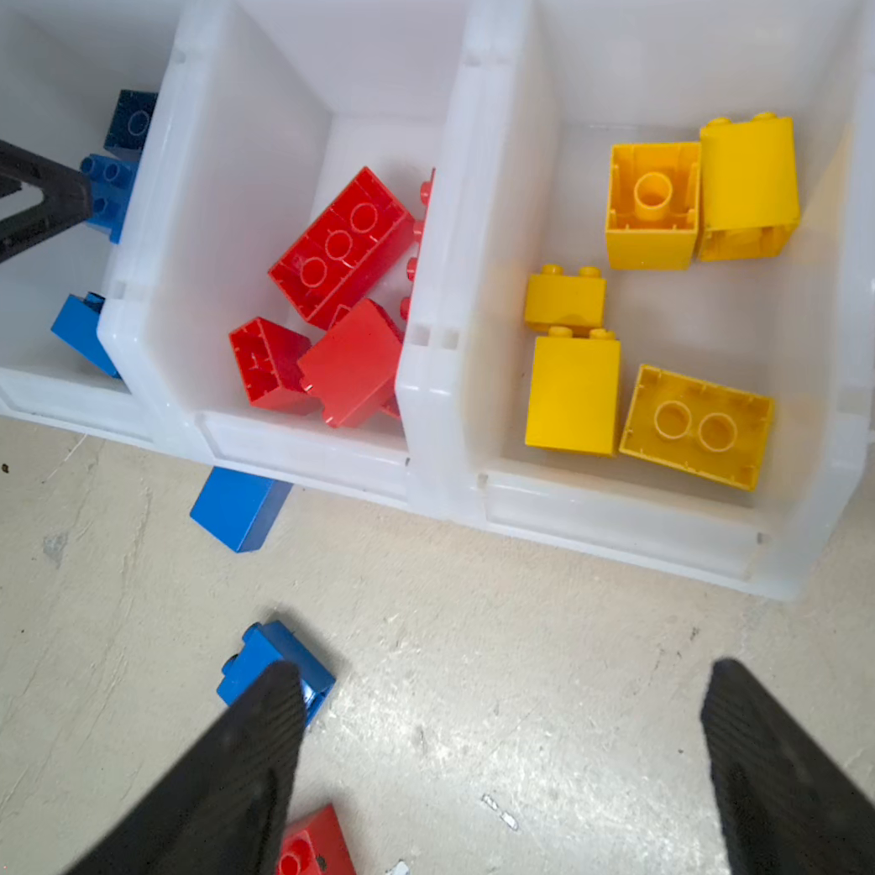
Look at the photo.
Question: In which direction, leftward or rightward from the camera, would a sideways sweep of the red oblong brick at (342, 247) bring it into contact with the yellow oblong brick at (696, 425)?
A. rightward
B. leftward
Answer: A.

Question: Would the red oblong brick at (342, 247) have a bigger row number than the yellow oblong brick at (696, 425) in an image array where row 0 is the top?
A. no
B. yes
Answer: A.

